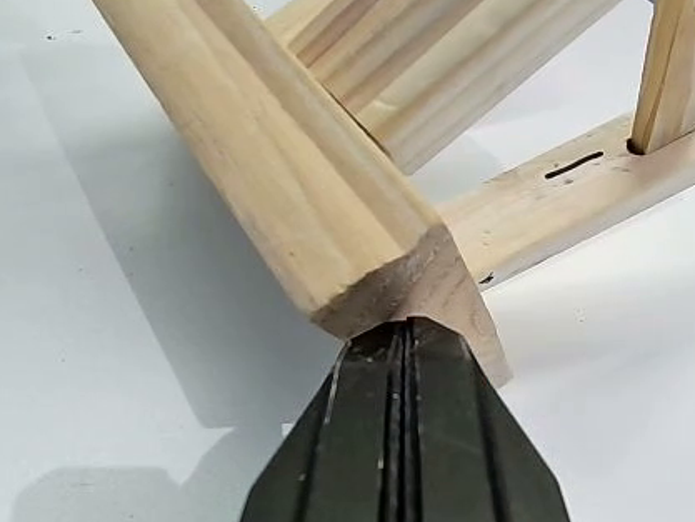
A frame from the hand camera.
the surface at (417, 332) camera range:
8 cm
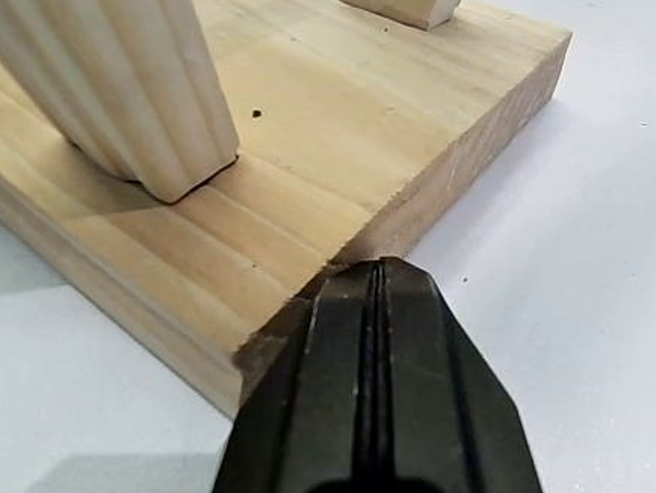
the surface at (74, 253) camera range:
11 cm
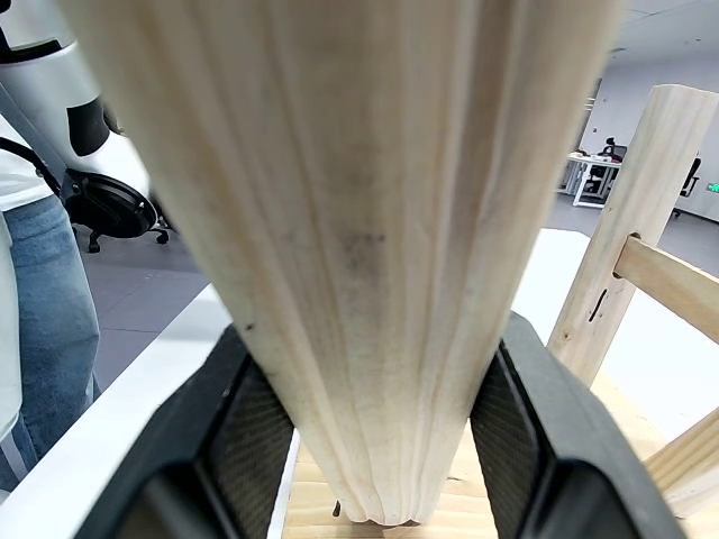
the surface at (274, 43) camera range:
4 cm
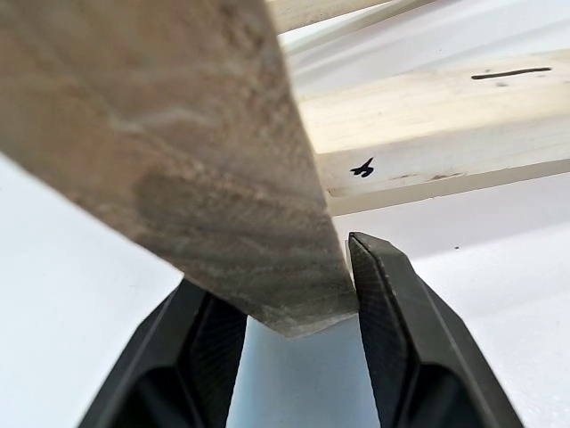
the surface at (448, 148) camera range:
9 cm
